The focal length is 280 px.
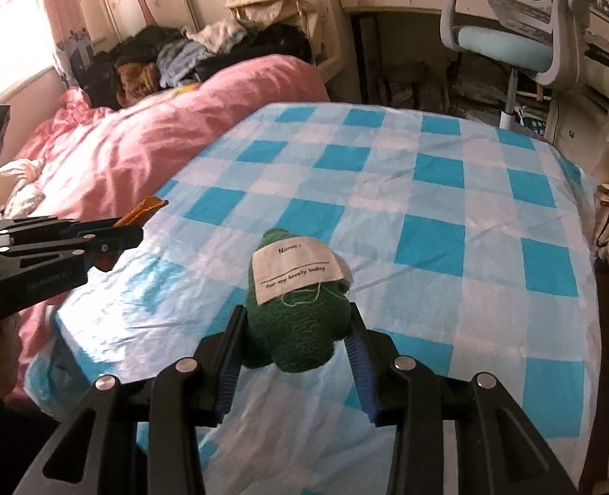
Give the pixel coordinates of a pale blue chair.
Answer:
(512, 40)

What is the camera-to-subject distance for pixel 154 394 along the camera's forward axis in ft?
0.193

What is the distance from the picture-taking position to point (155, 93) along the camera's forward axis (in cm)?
78.8

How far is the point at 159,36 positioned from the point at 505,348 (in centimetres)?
143.6

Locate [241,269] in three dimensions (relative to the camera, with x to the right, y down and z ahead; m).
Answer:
(-0.052, 0.018, 0.223)

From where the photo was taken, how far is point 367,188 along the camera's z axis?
0.864 feet

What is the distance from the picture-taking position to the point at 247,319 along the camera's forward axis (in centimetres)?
10.4

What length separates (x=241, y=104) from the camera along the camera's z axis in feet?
1.487

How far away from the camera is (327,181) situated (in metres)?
0.280

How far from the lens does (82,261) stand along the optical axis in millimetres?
113

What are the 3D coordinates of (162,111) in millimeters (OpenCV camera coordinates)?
(-269, -259, 435)

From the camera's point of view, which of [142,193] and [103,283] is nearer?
[103,283]

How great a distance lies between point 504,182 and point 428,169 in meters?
0.088

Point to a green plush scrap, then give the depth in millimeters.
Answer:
[300, 330], 93 millimeters

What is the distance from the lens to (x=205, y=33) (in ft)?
2.257

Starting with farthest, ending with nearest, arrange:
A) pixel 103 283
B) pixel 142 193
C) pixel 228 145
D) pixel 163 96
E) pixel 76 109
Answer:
pixel 76 109, pixel 163 96, pixel 228 145, pixel 142 193, pixel 103 283

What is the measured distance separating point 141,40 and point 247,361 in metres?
1.458

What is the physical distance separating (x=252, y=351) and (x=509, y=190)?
27.8cm

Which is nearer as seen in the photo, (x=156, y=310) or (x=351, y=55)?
(x=156, y=310)
